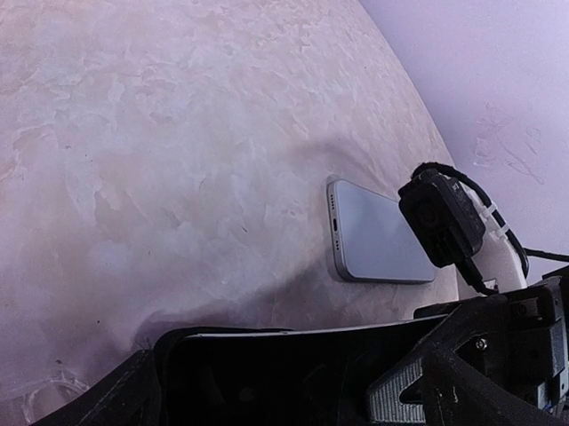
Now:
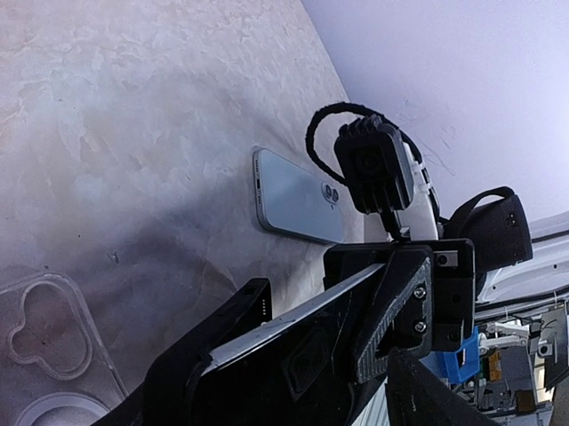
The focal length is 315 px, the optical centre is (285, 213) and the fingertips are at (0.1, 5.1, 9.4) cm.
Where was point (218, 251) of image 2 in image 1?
[286, 318]
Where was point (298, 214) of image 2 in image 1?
[383, 255]
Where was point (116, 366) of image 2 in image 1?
out of view
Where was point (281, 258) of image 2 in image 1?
[363, 312]
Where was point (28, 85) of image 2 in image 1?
[27, 133]
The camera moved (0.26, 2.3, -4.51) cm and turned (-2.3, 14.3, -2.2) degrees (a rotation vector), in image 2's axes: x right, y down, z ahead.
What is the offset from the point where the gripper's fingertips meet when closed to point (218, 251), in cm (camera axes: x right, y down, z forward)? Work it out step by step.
Match in image 1: (286, 318)
Lens distortion: small
With the camera's turn undone = (286, 318) rotated by (2.3, -14.3, 2.2) degrees = (202, 306)
Parallax in y = 306 − 251 = 55 px
Pixels from centre = 306 − 213 = 93 px
Depth = (focal length × move down − pixels from centre × move ahead) / parallax = (315 × 2.3 − 93 × (-4.51)) / 55 = (724.5 − (-419.43)) / 55 = 1143.93 / 55 = 20.8 cm
Right of the camera = (x − centre x) × depth / focal length = (218 − 285) × 20.8 / 315 = -4.4 cm
Down from the camera = (y − centre y) × depth / focal length = (251 − 213) × 20.8 / 315 = 2.5 cm
Offset = (right, down, depth) − fingertips = (-4.4, 2.5, 20.8) − (0.1, 5.1, 9.4) = (-4.5, -2.6, 11.4) cm
Between the fingers? no
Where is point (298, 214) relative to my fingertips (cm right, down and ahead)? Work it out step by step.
Match in image 1: (383, 255)
Lens distortion: small
With the camera's turn undone = (383, 255) rotated by (2.3, -14.3, 2.2) degrees = (300, 243)
Parallax in y = 243 − 214 = 29 px
Pixels from centre = 243 − 213 = 30 px
Depth = (focal length × move down − pixels from centre × move ahead) / parallax = (315 × 2.3 − 30 × (-4.51)) / 29 = (724.5 − (-135.3)) / 29 = 859.8 / 29 = 29.6 cm
Right of the camera = (x − centre x) × depth / focal length = (298 − 285) × 29.6 / 315 = 1.2 cm
Down from the camera = (y − centre y) × depth / focal length = (214 − 213) × 29.6 / 315 = 0.1 cm
Offset = (right, down, depth) − fingertips = (1.2, 0.1, 29.6) − (0.1, 5.1, 9.4) = (1.1, -5.0, 20.2) cm
Between the fingers? no
